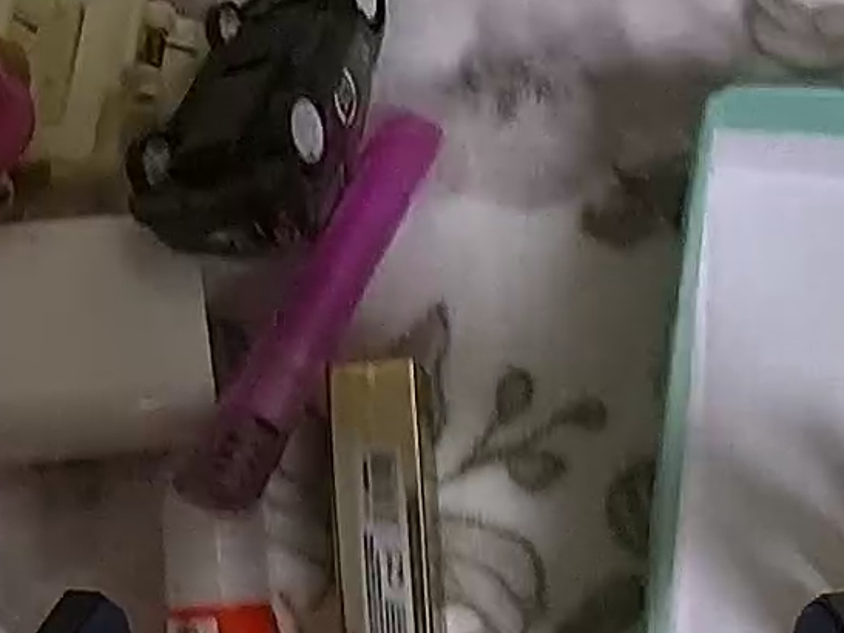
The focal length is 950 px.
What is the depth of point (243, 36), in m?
0.171
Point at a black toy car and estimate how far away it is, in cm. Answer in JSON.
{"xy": [267, 115], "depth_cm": 14.9}
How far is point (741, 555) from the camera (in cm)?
15.7
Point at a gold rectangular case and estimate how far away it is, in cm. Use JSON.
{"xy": [394, 601], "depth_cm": 14.7}
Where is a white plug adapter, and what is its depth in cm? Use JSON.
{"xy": [90, 354], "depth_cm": 15.2}
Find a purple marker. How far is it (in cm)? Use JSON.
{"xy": [329, 277], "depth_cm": 15.8}
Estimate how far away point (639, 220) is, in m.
0.174
